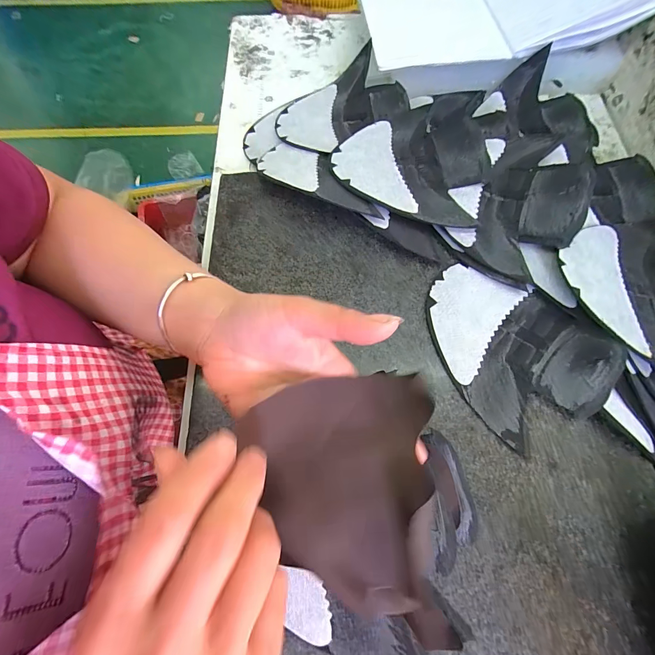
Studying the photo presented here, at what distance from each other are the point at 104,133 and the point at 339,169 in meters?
1.527

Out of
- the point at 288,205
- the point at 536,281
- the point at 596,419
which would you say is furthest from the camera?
the point at 288,205

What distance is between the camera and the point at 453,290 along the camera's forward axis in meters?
0.333

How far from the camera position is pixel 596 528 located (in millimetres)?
261

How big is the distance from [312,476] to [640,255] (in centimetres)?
40.9

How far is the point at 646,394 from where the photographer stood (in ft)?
0.973

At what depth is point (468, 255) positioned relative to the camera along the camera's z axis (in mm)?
343

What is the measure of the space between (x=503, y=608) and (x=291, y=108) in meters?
0.567

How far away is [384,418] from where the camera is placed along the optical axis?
218mm

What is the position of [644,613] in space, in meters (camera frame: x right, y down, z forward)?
(0.232, 0.209, 0.242)

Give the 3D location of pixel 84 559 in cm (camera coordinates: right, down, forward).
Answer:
(-13.7, 13.1, 18.6)

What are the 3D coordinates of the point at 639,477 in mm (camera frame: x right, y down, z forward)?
(259, 124, 274)

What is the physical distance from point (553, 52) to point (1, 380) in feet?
2.025

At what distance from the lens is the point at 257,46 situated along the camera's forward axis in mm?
502

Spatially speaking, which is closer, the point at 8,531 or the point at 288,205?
the point at 8,531

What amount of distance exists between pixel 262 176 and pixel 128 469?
31.5 centimetres

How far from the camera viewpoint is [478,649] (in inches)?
9.29

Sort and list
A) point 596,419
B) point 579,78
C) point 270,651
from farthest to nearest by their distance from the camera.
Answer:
point 579,78, point 596,419, point 270,651

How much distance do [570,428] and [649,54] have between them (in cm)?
46.0

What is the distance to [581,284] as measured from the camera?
309 mm

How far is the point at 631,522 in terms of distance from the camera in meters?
0.262

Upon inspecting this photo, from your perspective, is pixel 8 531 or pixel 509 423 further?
pixel 509 423

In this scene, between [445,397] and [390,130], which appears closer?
[445,397]
